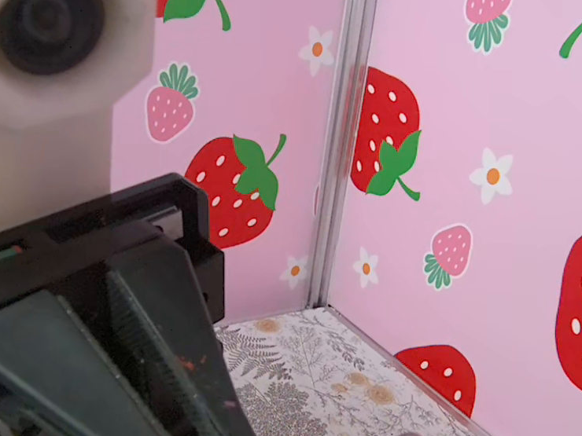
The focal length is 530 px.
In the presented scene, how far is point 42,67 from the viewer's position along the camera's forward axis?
93 mm

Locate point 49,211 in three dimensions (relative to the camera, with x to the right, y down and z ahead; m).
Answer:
(-0.063, 0.000, 0.141)

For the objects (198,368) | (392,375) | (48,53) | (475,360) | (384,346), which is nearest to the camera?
(48,53)

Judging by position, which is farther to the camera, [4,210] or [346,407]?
[346,407]

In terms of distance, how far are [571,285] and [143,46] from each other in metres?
0.595

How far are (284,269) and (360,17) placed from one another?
1.266 ft

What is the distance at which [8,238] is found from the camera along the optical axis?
13.1cm

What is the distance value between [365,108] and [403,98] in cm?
7.8

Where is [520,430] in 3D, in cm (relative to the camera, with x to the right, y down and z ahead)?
(28.8, 25.1, 62.9)

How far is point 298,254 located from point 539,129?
439 mm

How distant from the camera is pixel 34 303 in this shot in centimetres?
11.4

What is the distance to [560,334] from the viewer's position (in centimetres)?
58.9

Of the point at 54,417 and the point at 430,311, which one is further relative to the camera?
the point at 430,311

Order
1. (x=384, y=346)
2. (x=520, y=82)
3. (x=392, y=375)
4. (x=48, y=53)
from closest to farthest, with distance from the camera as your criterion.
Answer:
(x=48, y=53) < (x=520, y=82) < (x=392, y=375) < (x=384, y=346)

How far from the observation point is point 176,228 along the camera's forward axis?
16.4cm

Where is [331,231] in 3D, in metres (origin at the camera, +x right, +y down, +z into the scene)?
(0.070, 0.027, 0.920)

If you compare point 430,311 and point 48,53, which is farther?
point 430,311

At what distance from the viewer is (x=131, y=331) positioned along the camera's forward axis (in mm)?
121

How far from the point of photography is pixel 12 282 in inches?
4.64

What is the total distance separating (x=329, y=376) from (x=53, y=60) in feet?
2.208

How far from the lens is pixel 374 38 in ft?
2.727

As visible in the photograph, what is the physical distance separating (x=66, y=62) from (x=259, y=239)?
780 millimetres

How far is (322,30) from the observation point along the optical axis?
82.9 cm
